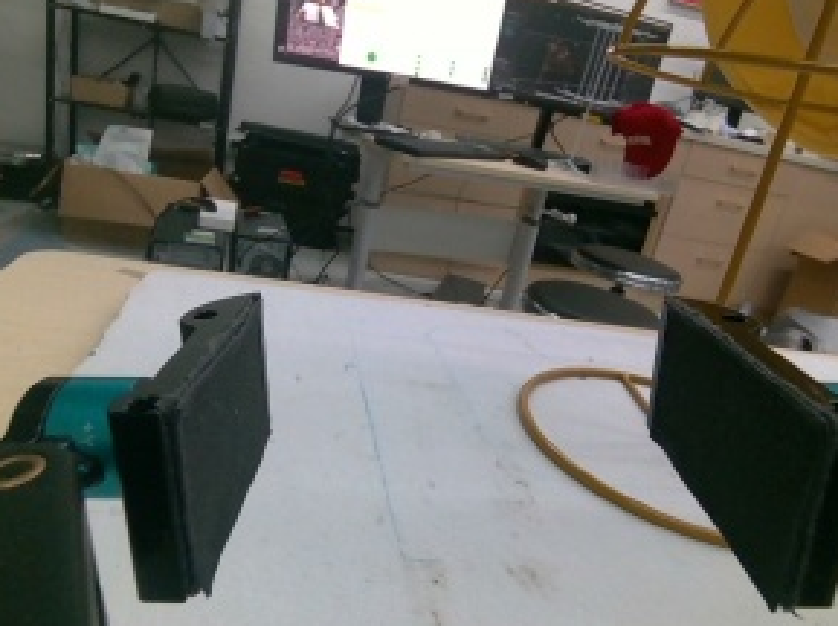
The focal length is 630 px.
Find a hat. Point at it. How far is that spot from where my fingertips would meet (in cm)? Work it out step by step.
Where the fingertips would meet: at (454, 351), depth ≈ 11.4 cm
Hat: at (645, 123), depth ≈ 170.8 cm
Forward = object depth - fingertip depth = 170.8 - 11.4 = 159.4 cm
Right of the fingertips ≈ 65.6 cm
Down from the fingertips ≈ -51.7 cm
Straight-line distance = √(forward² + right² + down²) = √(159.4² + 65.6² + (-51.7)²) = 180.0 cm
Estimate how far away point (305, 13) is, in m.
1.605
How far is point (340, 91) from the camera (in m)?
3.006
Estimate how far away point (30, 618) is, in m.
0.046
